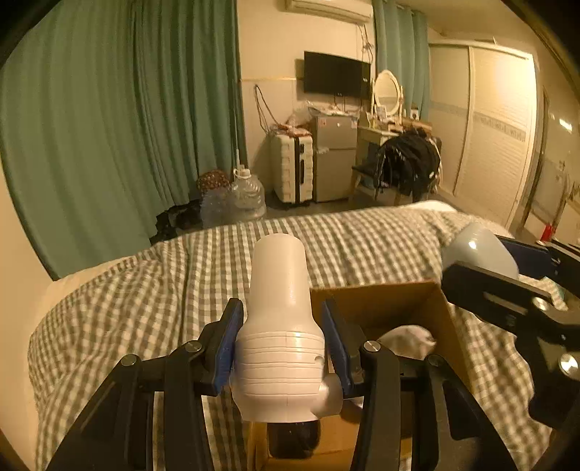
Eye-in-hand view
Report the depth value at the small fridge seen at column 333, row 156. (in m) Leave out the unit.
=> 1.745
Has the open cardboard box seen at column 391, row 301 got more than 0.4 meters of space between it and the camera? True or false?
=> false
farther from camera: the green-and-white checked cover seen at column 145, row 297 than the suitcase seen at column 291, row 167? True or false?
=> false
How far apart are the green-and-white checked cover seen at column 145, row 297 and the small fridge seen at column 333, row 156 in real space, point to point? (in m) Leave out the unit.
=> 1.820
